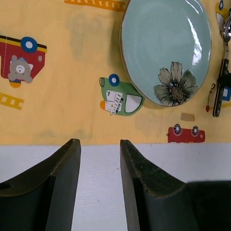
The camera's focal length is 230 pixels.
The spoon seen at (223, 63): more than 30 centimetres from the lens or not? (yes/no)
yes
The surface at (29, 62): more than 12 centimetres from the lens or not? (yes/no)
yes
The plate seen at (164, 33): more than 63 centimetres from the lens or not? (yes/no)
no
The surface at (220, 132): more than 37 centimetres from the lens or not? (yes/no)
yes
The surface at (123, 124): more than 10 centimetres from the lens or not? (yes/no)
yes
The surface at (84, 14): more than 23 centimetres from the lens or not? (yes/no)
yes
